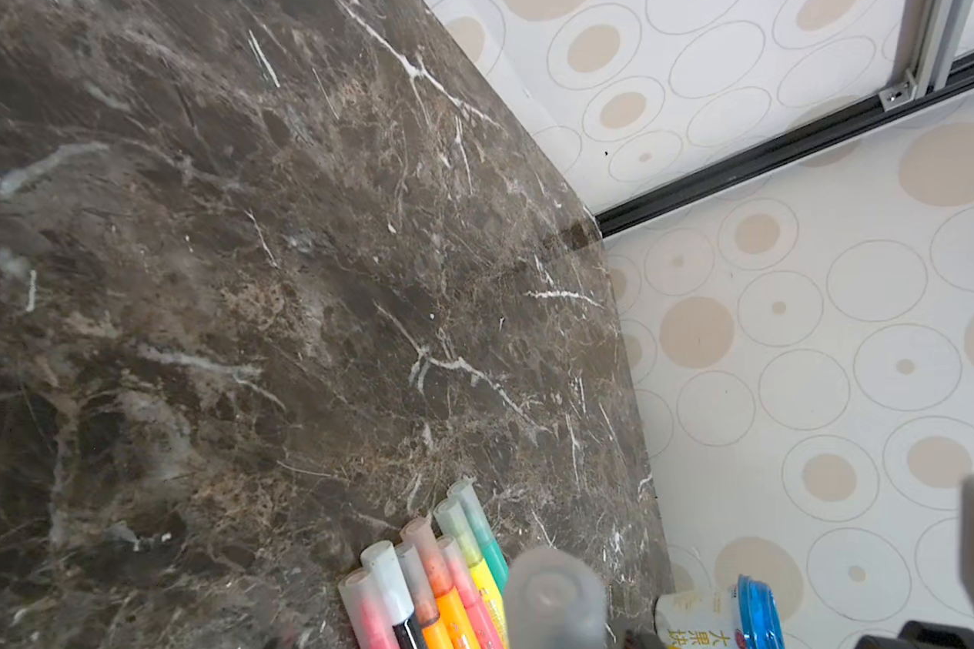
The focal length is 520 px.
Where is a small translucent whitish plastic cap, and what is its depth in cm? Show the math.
Location: (381, 564)
Opposite edges: (374, 544), (401, 622)
Size in the image = sqrt((401 - 374)^2 + (622 - 544)^2) = 83 px
True size: about 3.5 cm
Depth = focal length * true size / size in the image = 520 * 3.5 / 83 = 21.9 cm
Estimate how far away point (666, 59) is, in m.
0.60
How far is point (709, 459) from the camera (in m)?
0.76
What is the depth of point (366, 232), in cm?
29.6
